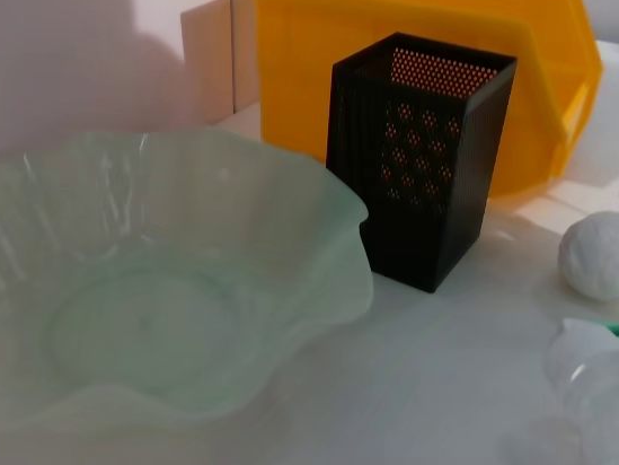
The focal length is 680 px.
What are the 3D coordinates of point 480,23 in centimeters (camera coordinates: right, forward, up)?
(9.4, 37.9, 11.5)

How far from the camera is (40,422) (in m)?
0.286

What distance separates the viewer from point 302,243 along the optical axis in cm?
36.5

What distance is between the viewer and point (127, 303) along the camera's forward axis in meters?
0.358

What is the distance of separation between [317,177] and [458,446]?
14.9 cm

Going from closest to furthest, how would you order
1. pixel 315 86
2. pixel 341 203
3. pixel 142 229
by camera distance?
pixel 341 203
pixel 142 229
pixel 315 86

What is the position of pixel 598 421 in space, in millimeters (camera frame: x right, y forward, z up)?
(111, 270, -73)

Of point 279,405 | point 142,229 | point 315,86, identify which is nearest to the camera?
point 279,405

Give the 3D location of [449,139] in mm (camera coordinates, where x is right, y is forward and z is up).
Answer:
(66, 325, 44)

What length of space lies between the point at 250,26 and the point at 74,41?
0.183 meters

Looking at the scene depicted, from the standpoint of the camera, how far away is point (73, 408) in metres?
0.289

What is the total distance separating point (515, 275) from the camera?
1.289 ft

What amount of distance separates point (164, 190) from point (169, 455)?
172 millimetres

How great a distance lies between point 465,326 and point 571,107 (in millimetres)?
181

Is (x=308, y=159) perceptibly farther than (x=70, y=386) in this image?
Yes

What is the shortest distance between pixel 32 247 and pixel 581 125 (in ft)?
1.219

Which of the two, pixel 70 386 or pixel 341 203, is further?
pixel 341 203

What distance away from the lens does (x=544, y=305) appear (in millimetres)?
370

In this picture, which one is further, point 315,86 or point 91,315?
point 315,86

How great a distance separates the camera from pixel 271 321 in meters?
0.342

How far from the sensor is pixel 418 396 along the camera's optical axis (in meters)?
0.312

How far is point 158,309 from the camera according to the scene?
1.164 feet

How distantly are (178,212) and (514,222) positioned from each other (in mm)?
212
